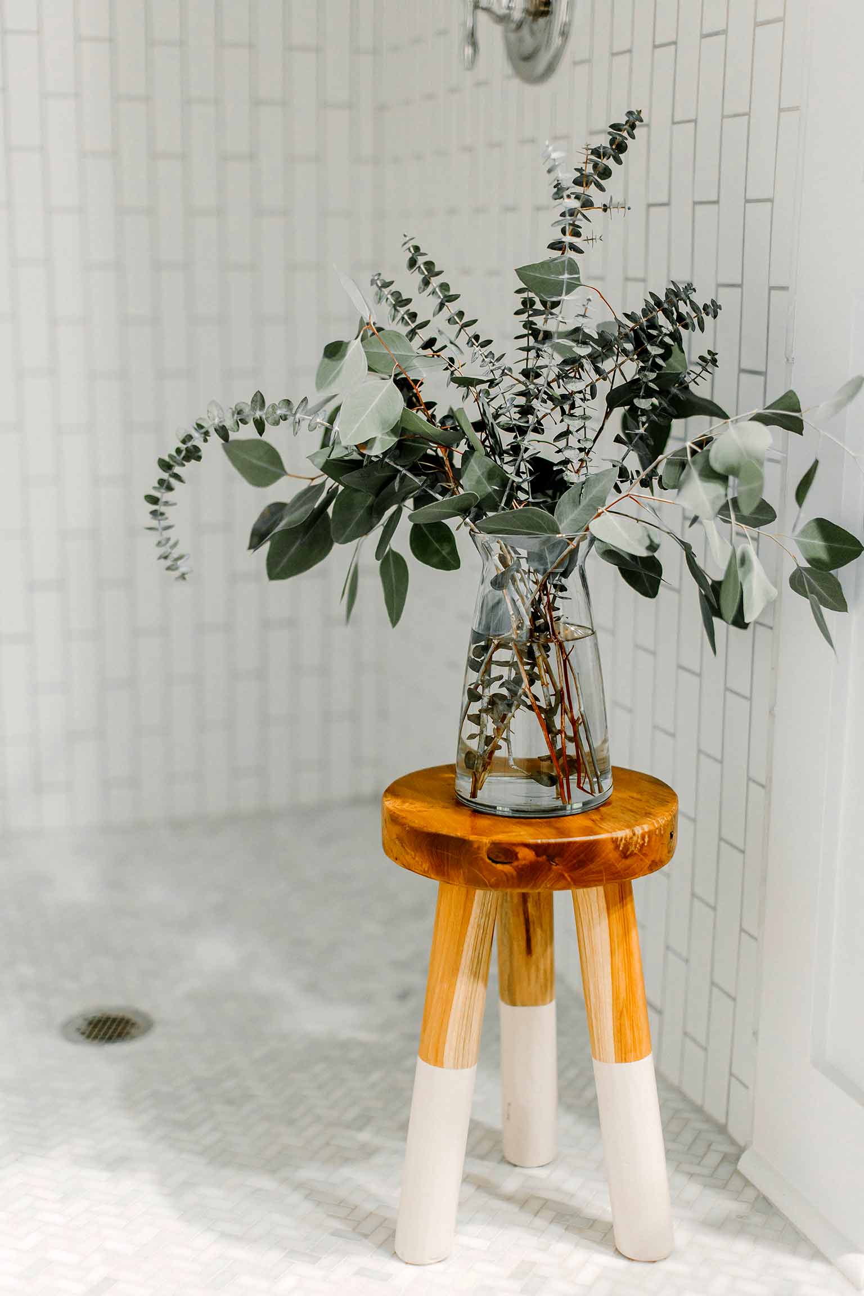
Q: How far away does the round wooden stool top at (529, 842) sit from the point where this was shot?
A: 1.777 meters
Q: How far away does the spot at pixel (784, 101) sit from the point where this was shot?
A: 1.888 meters
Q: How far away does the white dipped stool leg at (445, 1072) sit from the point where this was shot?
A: 1.889 meters
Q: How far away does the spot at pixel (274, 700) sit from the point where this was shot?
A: 3.148 meters
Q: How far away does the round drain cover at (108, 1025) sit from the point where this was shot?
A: 2.398 meters
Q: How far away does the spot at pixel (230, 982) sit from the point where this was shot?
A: 2.522 meters
